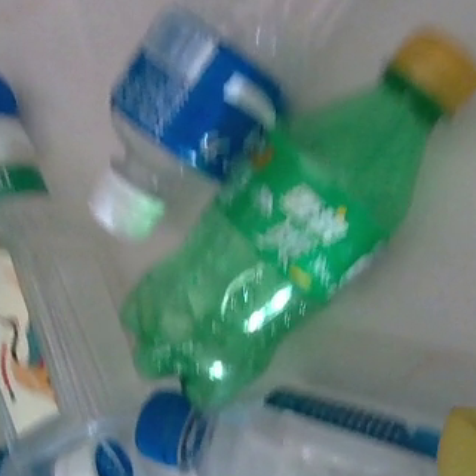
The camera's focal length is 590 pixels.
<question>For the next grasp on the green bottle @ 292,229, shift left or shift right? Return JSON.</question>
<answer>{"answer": "right"}</answer>
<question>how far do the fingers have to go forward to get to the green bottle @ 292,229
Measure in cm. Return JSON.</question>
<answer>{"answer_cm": 10.3}</answer>
